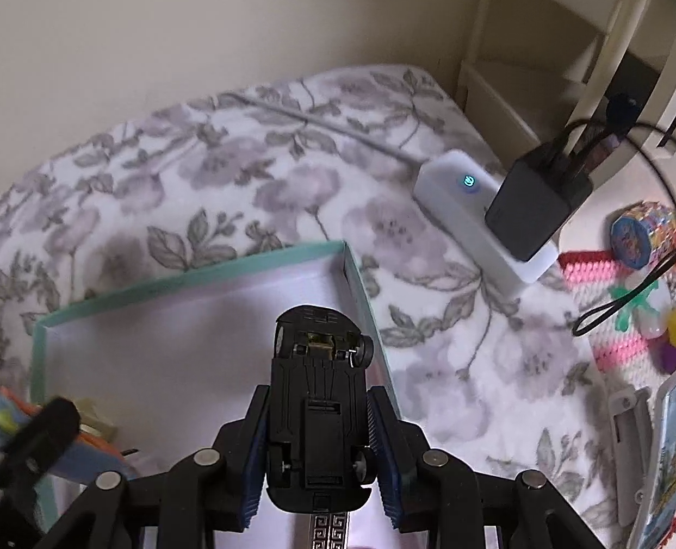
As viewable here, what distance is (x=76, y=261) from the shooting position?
22.3cm

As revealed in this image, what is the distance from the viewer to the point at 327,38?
0.326 m

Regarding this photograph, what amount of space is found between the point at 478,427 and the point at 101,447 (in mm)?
210

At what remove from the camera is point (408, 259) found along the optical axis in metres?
0.229

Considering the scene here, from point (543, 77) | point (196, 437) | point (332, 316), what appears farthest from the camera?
point (543, 77)

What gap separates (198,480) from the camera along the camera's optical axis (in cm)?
6.2

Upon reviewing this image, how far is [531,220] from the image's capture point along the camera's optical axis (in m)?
0.169

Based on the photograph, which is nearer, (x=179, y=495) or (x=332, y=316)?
(x=179, y=495)

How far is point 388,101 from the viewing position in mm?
319

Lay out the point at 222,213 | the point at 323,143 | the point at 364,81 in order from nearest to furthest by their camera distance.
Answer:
the point at 222,213
the point at 323,143
the point at 364,81

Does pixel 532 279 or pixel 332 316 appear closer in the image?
pixel 332 316

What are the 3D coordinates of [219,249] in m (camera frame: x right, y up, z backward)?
(-0.084, 0.019, -0.229)

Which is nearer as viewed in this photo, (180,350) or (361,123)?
(180,350)

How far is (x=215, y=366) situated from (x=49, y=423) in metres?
0.113

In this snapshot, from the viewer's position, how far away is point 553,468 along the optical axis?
0.161 meters

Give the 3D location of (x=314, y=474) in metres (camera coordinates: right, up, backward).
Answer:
(-0.006, -0.059, -0.087)

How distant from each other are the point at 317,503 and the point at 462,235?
199 millimetres

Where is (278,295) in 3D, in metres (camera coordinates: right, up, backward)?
(-0.038, -0.013, -0.210)

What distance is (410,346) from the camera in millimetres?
200

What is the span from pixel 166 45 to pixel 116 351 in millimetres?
320

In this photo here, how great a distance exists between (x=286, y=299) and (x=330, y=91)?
245 mm

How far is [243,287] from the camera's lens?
0.686ft
